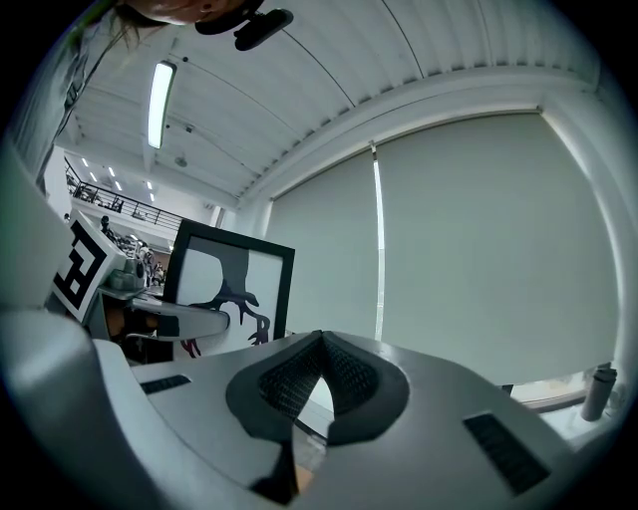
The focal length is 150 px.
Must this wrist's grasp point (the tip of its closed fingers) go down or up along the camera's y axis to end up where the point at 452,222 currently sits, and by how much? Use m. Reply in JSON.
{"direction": "up", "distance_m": 0.286}

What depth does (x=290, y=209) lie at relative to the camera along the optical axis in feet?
6.900

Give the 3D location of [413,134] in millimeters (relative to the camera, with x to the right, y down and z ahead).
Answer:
(913, -1211, 1112)

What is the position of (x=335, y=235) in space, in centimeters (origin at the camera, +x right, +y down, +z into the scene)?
(14.0, -20.7, 145.8)

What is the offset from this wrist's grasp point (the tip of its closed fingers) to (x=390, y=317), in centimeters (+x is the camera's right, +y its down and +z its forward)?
(49.2, 37.3, 85.7)

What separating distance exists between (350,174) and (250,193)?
211.6 cm

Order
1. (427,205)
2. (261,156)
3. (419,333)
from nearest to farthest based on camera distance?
(419,333)
(427,205)
(261,156)

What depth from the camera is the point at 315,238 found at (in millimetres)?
1625

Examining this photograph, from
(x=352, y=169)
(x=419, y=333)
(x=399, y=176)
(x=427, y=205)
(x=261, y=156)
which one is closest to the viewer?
(x=419, y=333)

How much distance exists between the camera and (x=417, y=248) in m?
0.953

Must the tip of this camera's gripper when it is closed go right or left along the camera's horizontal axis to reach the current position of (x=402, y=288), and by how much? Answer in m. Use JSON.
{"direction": "right", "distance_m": 0.570}

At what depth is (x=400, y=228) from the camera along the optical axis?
3.486ft

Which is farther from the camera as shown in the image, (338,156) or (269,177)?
(269,177)

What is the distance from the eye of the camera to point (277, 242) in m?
2.110

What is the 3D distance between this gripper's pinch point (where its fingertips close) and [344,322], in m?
1.196

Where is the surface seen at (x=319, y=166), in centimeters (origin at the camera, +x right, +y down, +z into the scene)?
(-2.2, -118.8, 181.5)

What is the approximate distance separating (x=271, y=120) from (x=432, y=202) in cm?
205.3

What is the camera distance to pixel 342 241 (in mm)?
1386

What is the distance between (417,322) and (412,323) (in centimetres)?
3.3

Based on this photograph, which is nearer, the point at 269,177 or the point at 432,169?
the point at 432,169

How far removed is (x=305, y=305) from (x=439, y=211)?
4.696ft

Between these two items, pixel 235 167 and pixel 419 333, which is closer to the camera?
pixel 419 333

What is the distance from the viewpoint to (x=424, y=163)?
1.012m

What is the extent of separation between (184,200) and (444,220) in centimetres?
951.2

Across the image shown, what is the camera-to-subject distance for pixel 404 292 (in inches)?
37.32

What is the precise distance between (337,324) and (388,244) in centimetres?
77.7

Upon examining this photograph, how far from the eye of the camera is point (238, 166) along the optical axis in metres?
2.259
